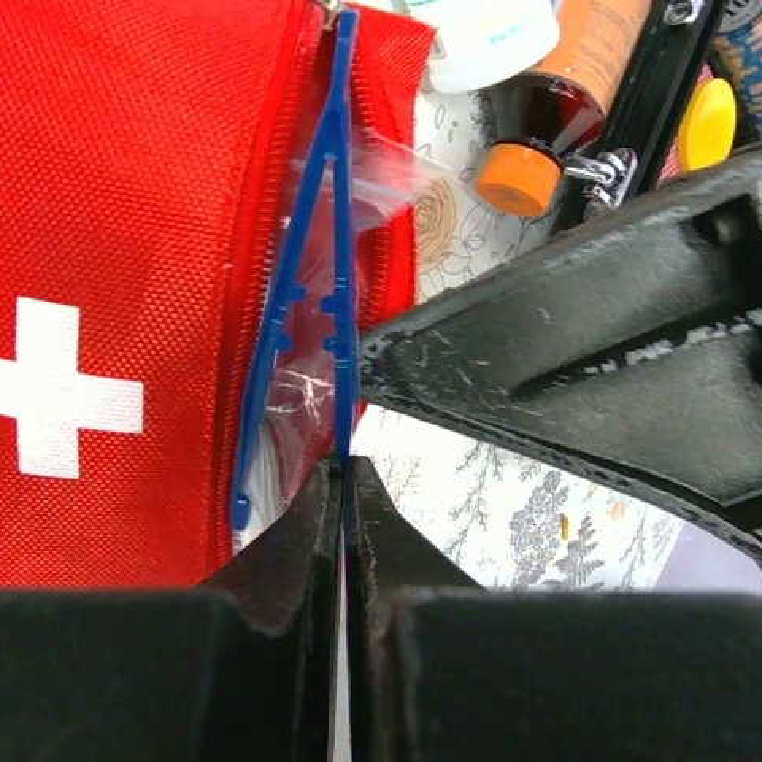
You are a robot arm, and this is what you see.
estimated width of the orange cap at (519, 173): 1.1 in
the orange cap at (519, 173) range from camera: 10.0 in
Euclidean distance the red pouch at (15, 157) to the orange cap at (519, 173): 7.3 in
